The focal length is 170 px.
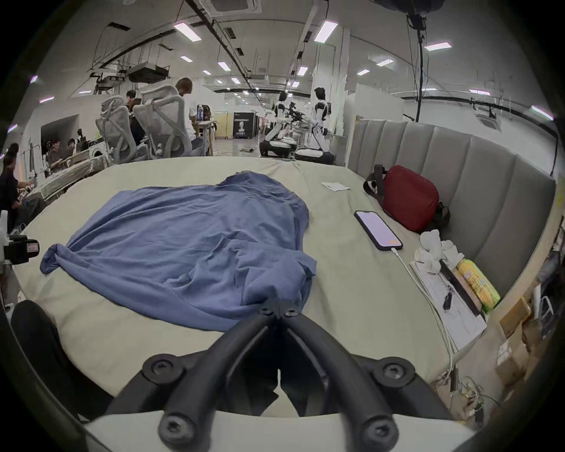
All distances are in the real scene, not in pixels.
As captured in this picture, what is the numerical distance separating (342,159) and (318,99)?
1274 mm

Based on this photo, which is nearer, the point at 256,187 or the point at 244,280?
the point at 244,280

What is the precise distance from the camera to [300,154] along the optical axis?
2.778m

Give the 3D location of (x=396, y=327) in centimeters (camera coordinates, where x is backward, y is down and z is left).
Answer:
(-17.2, 14.3, -16.1)

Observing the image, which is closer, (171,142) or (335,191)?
(335,191)

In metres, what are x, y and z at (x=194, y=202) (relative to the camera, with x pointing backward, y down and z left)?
(-0.395, -0.060, 0.228)

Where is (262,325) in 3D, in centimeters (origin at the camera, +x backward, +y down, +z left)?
(-7.7, 5.1, 1.1)

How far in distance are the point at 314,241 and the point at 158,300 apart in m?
0.285

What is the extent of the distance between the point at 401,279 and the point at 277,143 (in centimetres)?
379.3

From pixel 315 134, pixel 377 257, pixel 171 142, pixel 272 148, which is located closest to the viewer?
pixel 377 257

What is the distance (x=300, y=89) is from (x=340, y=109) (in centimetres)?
391.4

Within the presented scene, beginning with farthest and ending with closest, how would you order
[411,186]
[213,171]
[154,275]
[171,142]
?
[171,142]
[213,171]
[411,186]
[154,275]

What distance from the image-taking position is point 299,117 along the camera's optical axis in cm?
256.5

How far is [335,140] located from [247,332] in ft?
12.583

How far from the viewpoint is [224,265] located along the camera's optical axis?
0.240m

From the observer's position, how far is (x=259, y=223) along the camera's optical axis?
13.36 inches

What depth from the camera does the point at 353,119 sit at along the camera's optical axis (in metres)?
2.409

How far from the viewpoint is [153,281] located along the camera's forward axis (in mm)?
183

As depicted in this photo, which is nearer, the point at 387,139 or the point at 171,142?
the point at 387,139

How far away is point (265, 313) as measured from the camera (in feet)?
0.283

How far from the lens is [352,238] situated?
35.1 cm

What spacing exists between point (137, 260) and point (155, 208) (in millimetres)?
185

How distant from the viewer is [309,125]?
2681 millimetres
